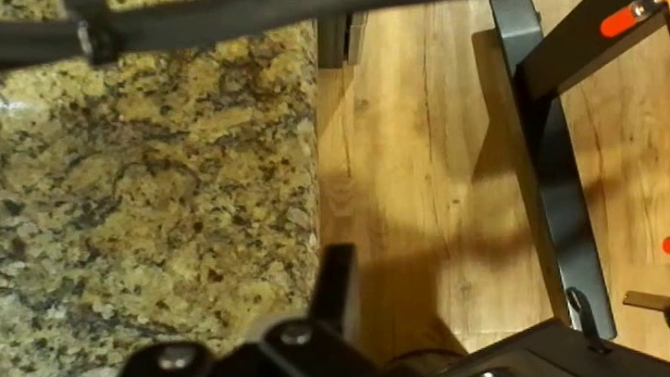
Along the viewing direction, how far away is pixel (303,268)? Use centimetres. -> 43.6 centimetres
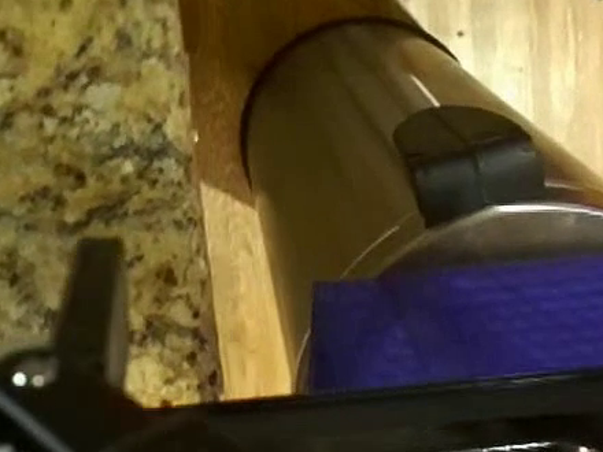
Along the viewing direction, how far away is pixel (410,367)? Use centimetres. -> 53.8 centimetres
